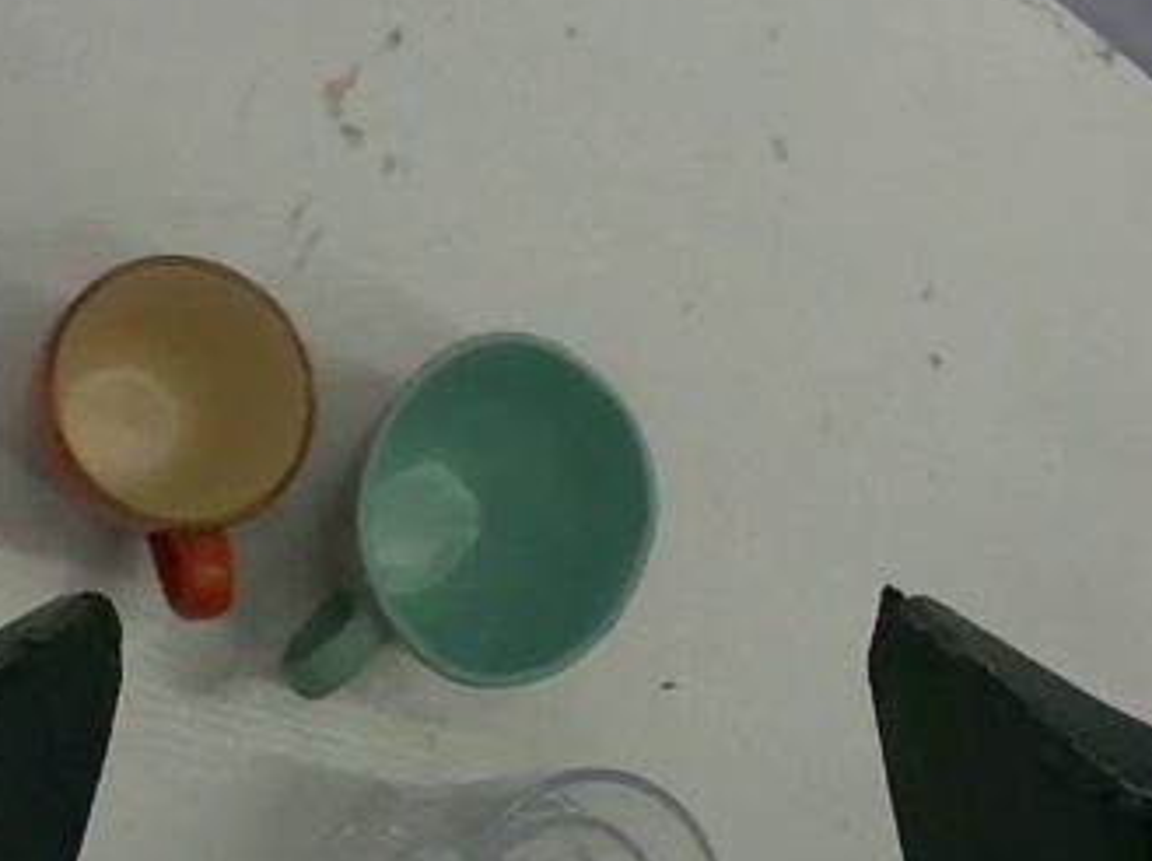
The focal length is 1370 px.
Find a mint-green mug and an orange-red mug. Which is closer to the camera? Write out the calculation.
Mint-green mug: at (509, 509), depth ≈ 40.7 cm
Orange-red mug: at (173, 404), depth ≈ 35.5 cm
Comparison: 35.5 < 40.7
Closer to the camera: orange-red mug
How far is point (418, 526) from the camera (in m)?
0.401
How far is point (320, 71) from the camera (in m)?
0.410
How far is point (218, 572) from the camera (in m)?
0.318
